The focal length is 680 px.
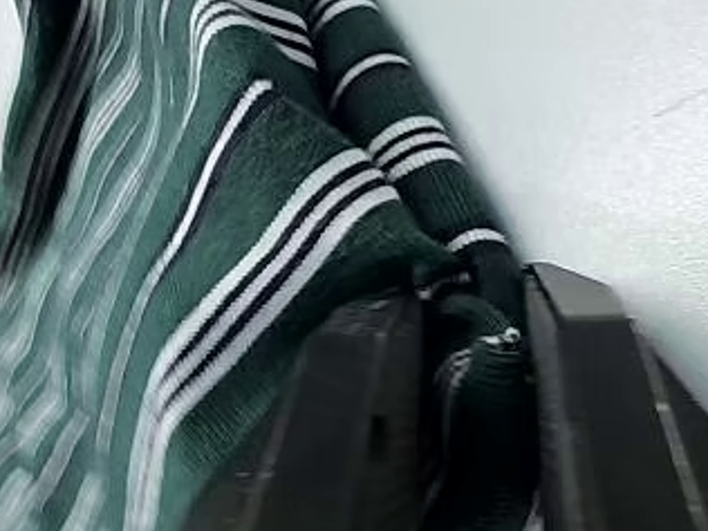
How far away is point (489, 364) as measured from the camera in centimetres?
8.7

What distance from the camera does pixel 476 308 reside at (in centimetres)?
9.3

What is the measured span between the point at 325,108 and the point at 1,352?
6.85 inches

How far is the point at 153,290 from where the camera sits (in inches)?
4.86

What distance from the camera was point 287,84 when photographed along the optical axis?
0.400ft

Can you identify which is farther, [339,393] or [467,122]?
[467,122]

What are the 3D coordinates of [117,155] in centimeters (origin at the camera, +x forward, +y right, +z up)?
(19.4, -6.4, 3.0)

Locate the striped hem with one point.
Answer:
[471,341]

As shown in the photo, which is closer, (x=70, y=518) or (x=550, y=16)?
(x=550, y=16)

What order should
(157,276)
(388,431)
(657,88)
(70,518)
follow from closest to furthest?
1. (388,431)
2. (657,88)
3. (157,276)
4. (70,518)

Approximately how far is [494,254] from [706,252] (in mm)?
32

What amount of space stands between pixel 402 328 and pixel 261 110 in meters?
0.053

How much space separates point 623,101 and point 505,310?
3.7 cm

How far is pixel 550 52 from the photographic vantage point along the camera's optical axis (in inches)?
4.29

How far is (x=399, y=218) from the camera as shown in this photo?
101 millimetres

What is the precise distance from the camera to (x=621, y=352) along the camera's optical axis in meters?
0.070

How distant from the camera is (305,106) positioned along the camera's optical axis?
119 mm

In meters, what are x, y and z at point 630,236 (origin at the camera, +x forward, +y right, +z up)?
(0.096, 0.041, 0.004)
